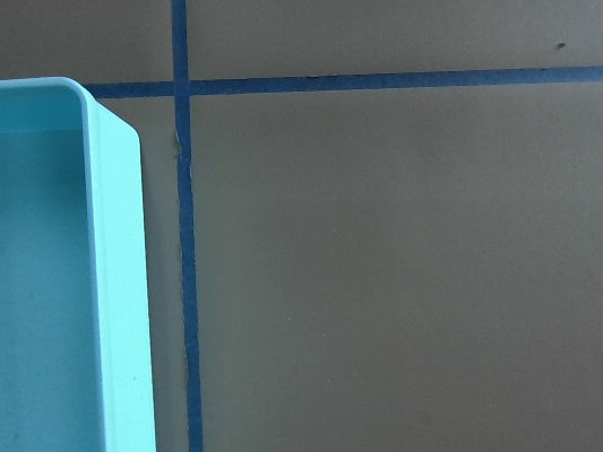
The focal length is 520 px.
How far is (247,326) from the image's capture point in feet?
1.213

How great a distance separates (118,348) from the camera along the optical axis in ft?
0.962

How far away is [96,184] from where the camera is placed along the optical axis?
0.865ft

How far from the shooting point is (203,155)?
36.3cm

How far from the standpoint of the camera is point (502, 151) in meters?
0.360

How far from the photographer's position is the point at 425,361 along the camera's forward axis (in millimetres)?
369

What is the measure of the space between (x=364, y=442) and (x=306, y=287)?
0.385 ft

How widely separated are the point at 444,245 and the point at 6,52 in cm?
33.1

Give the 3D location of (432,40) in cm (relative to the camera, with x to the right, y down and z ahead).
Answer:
(9.1, -12.9, 35.7)

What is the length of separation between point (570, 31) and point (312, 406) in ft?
1.046

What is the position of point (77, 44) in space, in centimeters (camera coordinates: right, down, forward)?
(-15.4, -12.5, 36.0)

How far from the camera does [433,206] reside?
363 millimetres

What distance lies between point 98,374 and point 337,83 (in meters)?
0.234

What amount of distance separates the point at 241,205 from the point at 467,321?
0.179 metres

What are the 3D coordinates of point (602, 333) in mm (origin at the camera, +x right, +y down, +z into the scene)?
(213, 77, 366)

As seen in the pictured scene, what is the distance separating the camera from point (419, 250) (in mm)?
365

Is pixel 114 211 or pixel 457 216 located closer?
pixel 114 211

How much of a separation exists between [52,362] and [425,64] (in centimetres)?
32.7

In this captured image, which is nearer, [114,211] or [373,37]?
[114,211]

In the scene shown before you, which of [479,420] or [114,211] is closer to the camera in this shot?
[114,211]

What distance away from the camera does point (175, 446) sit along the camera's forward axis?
0.375 m
